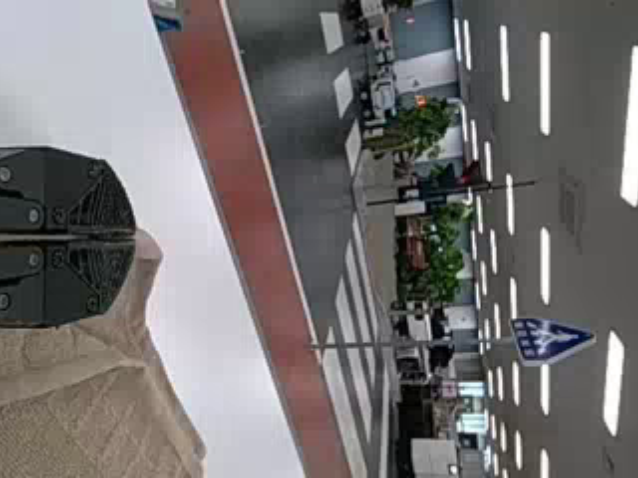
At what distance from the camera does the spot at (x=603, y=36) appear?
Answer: 159.2 in
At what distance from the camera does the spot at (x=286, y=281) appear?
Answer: 131.1 in
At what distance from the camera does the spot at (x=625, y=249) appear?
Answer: 162.6 in
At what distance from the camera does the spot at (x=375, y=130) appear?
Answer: 363.4 in
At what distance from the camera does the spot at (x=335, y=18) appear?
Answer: 286.5 in
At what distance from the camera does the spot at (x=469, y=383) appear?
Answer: 420.0 in
